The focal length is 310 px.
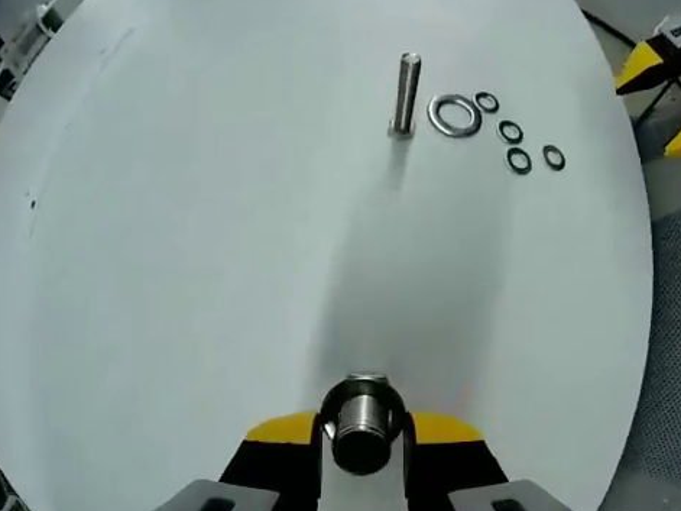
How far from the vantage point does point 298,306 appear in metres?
0.160

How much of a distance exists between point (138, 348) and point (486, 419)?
221 millimetres

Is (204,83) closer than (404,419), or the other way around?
(404,419)

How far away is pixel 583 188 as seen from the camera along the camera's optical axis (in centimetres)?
15.7

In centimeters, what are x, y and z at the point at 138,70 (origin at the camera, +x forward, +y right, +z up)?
(22.3, -21.4, 19.8)

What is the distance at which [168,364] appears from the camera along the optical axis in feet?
0.528

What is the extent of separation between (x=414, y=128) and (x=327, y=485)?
0.220 metres

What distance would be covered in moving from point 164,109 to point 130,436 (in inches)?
10.02

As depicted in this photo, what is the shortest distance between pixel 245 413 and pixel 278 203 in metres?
0.122

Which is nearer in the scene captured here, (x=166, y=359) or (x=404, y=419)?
(x=404, y=419)

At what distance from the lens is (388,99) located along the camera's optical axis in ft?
0.595

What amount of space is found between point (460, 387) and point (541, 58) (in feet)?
0.891

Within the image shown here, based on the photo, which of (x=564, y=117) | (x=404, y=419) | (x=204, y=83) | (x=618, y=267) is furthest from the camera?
(x=204, y=83)

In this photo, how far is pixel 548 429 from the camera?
0.131 metres

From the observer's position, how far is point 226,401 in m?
0.153

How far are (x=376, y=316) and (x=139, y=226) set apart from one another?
0.563 ft

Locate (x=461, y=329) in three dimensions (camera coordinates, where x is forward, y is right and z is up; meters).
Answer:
(0.150, 0.064, -0.039)

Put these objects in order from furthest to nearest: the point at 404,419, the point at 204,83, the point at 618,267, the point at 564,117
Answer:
the point at 204,83 → the point at 564,117 → the point at 618,267 → the point at 404,419

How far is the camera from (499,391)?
140mm

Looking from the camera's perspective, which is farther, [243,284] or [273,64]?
[273,64]

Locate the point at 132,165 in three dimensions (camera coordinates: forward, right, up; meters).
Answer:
(0.194, -0.165, 0.074)

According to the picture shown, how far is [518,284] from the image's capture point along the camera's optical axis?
0.151 meters

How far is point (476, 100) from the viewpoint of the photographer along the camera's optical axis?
176 mm
